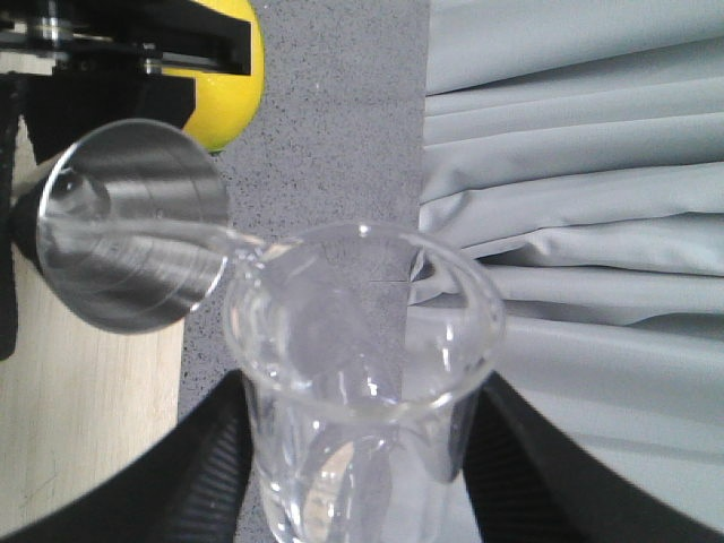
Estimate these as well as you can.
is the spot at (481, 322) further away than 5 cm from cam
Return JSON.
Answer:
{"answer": true}
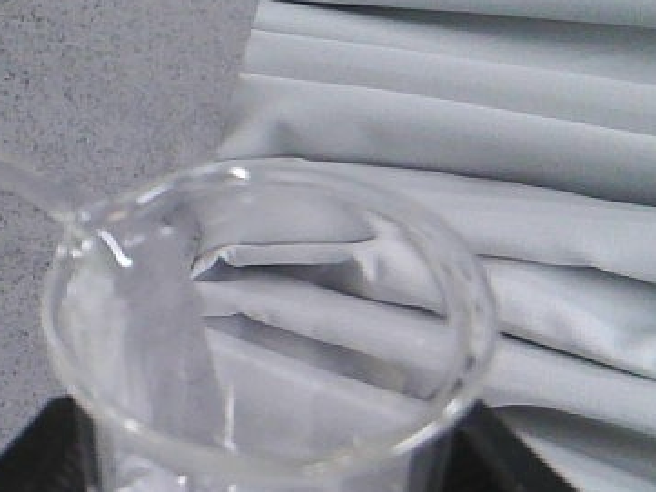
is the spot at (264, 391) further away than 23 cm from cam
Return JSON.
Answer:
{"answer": false}
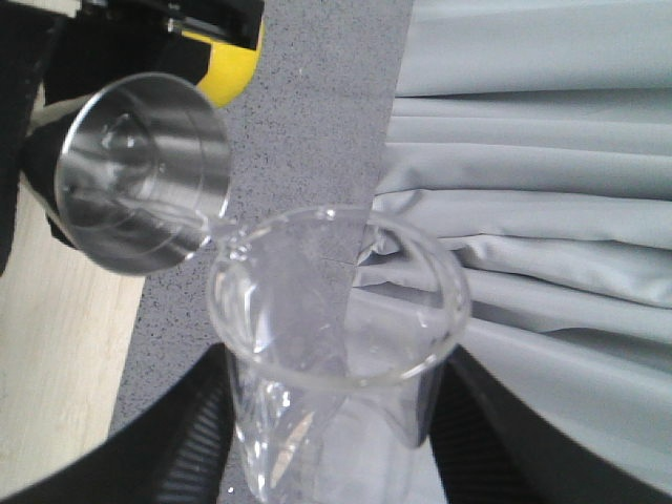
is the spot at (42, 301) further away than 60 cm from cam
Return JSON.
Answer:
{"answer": false}
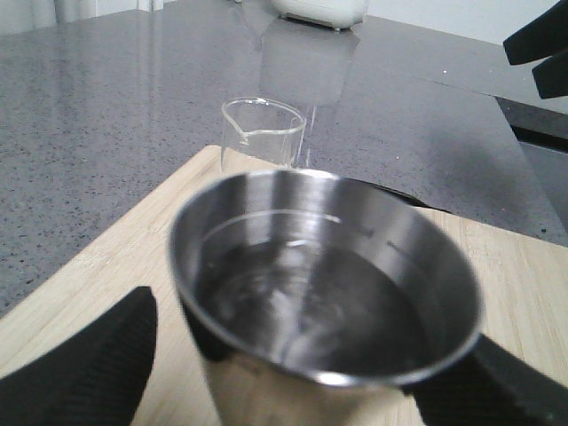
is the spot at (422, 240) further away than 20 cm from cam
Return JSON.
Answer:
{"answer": false}
